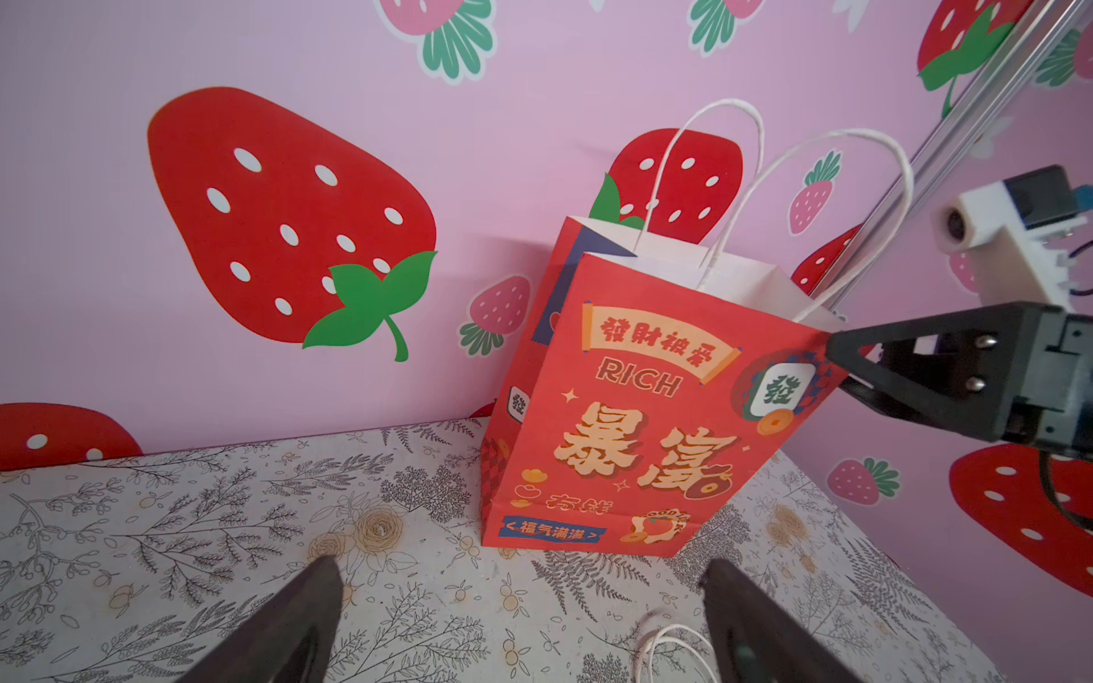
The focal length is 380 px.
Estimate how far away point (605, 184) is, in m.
0.34
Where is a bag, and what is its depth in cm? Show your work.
Position in the image: (669, 373)
Edges: (540, 287), (828, 393)
Size in the image = √((828 - 540)² + (393 - 287)²) = 307 px
Real size ≈ 20.7 cm
Distance = focal length × real size / size in the image = 380 × 20.7 / 307 = 25.6 cm
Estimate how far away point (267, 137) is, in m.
0.23
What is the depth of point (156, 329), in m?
0.26
